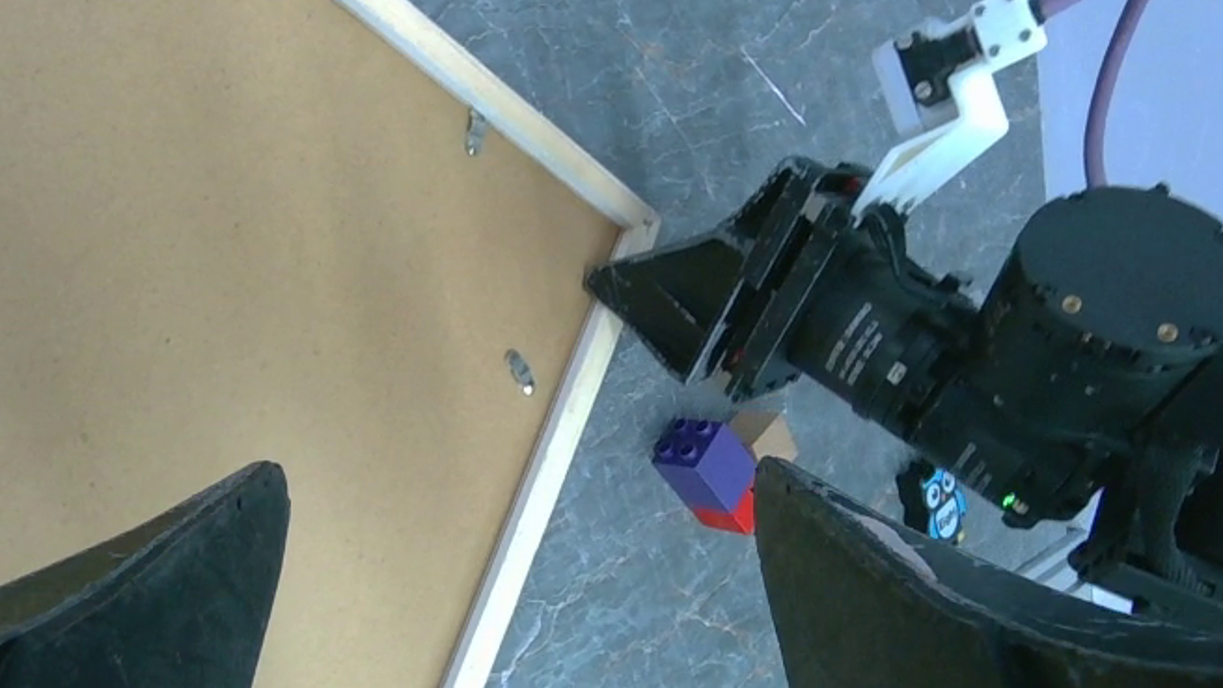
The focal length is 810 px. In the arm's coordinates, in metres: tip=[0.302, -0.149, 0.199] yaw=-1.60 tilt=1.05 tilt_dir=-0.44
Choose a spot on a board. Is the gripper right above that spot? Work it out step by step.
Board: pixel (138, 258)
Where the gripper would land: (244, 443)
Gap right in the picture ≈ -0.037 m
Gap up in the picture ≈ 0.065 m
Picture right, in the arm's axes = (cos(yaw), sin(yaw)) = (cos(-1.60), sin(-1.60)) = (-0.029, -1.000)
Picture up, in the arm's axes = (-sin(yaw), cos(yaw)) = (1.000, -0.029)
Move = gap right × picture right + gap up × picture up = -0.037 × (-0.029, -1.000) + 0.065 × (1.000, -0.029) = (0.066, 0.035) m
New position = tip + move = (0.302, -0.149) + (0.066, 0.035) = (0.368, -0.114) m
Length of the move = √(0.066² + 0.035²) = 0.075 m
Lined up (within 0.02 m)? 0.075 ≥ 0.02, so no
